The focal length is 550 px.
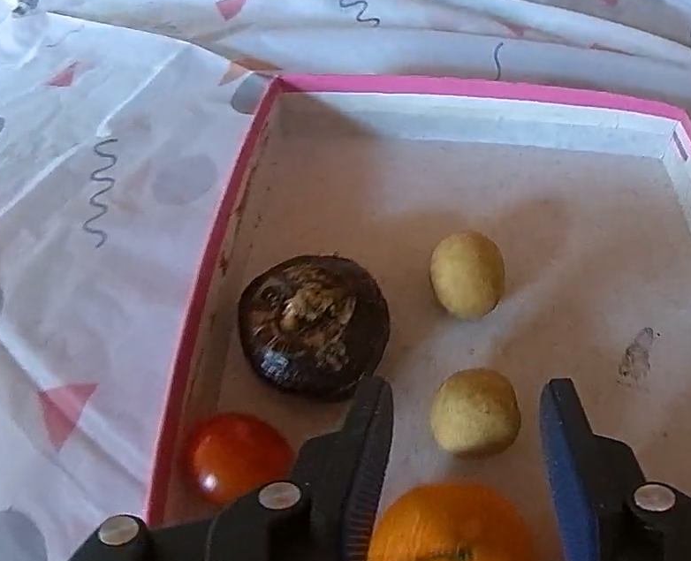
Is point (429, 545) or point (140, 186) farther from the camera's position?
point (140, 186)

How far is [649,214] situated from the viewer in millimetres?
200

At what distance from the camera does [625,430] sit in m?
0.151

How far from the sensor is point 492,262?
167 millimetres

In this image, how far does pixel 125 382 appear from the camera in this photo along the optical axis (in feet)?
0.574

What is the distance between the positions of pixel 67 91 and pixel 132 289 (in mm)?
168

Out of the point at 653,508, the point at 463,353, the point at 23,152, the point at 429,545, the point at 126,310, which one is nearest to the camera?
the point at 653,508

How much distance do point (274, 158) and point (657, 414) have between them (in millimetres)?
177

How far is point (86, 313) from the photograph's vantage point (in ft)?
0.630

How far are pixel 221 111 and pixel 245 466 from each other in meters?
0.182

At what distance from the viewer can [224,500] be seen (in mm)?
132

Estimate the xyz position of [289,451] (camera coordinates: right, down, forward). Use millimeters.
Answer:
(-16, 46, 142)

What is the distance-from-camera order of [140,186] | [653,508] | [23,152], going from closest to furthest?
[653,508]
[140,186]
[23,152]

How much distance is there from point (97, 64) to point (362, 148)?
194mm

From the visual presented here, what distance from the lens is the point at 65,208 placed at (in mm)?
226

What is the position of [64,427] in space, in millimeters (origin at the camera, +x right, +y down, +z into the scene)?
(-99, 50, 165)

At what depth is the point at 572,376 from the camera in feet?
0.539

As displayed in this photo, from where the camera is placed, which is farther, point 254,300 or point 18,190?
point 18,190

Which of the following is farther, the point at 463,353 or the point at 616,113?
the point at 616,113

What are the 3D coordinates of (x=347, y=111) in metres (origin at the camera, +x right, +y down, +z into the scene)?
(-0.001, -0.073, 0.228)

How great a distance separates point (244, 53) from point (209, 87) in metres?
0.034

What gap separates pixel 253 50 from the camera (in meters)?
0.284

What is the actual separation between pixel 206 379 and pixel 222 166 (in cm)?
11.0
